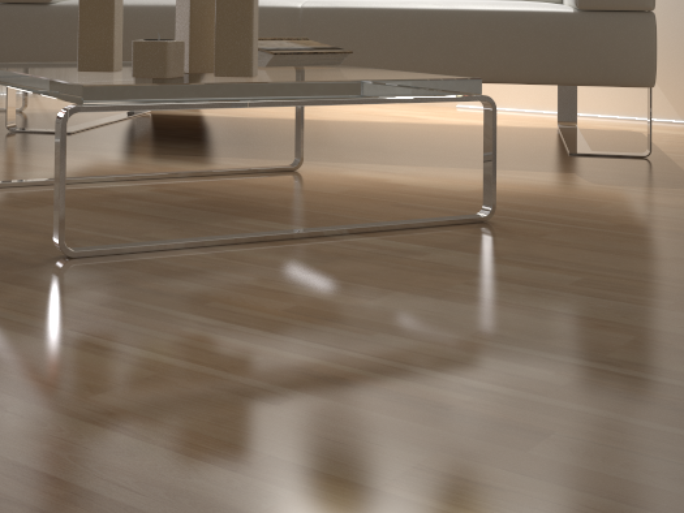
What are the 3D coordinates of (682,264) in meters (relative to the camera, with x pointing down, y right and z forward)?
(0.00, 0.49, 1.77)

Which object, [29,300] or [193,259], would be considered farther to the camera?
[193,259]

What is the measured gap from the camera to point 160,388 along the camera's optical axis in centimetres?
114

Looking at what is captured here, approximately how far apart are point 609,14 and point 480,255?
4.19 feet

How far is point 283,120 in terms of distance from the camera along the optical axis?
12.4 feet

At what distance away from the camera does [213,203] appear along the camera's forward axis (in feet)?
7.08

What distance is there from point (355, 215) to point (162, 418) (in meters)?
1.06

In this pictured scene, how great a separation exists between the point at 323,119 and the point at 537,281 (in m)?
2.30

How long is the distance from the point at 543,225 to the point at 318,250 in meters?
0.46

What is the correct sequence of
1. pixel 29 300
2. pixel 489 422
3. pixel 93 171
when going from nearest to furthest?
1. pixel 489 422
2. pixel 29 300
3. pixel 93 171

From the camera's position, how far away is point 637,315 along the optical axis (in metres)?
1.47

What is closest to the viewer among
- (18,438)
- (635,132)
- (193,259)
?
(18,438)

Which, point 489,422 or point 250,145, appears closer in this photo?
point 489,422

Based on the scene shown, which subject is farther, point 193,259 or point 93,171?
point 93,171

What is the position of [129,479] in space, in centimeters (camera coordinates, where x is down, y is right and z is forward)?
(17, -16, 93)

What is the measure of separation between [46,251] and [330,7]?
1.43 m

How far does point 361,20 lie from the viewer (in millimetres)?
2906

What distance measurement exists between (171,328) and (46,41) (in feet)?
6.30

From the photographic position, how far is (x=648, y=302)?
1.54m

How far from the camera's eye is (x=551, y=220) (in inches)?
82.4

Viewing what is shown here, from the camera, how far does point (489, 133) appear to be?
6.69 feet

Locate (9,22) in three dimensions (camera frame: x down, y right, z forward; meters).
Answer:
(-0.63, -0.92, 3.05)

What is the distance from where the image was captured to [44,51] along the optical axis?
120 inches
